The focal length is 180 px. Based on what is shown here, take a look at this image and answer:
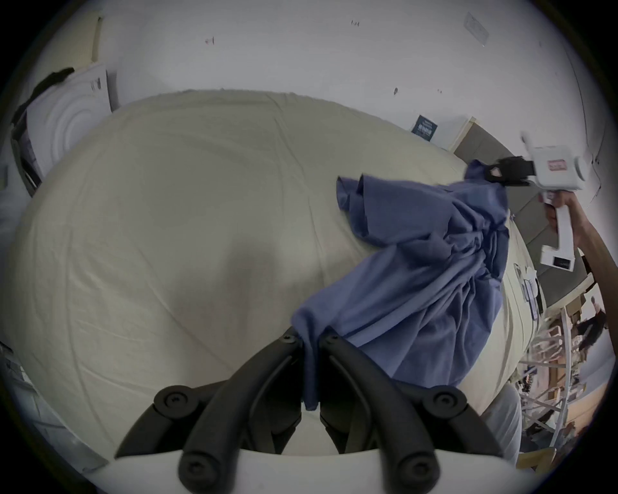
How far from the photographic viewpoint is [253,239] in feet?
0.683

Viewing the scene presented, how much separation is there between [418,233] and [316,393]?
0.224 metres

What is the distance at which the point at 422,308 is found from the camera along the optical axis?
0.168 meters

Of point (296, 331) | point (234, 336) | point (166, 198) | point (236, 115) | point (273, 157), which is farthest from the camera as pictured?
point (236, 115)

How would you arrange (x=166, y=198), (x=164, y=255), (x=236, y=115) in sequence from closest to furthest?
(x=164, y=255) → (x=166, y=198) → (x=236, y=115)

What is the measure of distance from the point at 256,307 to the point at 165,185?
0.806 ft

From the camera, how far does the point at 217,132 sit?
34.2 centimetres

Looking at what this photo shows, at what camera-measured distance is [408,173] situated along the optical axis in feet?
1.397

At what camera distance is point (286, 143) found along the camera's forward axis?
1.169ft

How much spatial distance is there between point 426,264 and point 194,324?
0.272 metres

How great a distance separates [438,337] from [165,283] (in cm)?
31.1

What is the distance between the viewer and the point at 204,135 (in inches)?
12.83

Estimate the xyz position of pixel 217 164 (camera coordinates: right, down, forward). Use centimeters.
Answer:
(-15.8, -14.4, 27.0)

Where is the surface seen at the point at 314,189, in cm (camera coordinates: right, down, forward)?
(0.9, -9.3, 28.3)

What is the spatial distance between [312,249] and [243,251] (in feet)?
0.265

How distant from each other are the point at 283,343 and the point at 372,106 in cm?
116.7

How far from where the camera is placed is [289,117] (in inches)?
18.73

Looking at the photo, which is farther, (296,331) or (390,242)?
(390,242)

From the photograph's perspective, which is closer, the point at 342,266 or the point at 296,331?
the point at 296,331

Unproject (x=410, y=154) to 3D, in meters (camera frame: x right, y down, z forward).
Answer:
(0.367, -0.340, 0.545)

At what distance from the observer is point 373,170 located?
375 mm

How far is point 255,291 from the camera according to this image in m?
0.176

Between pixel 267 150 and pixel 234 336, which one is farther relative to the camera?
pixel 267 150
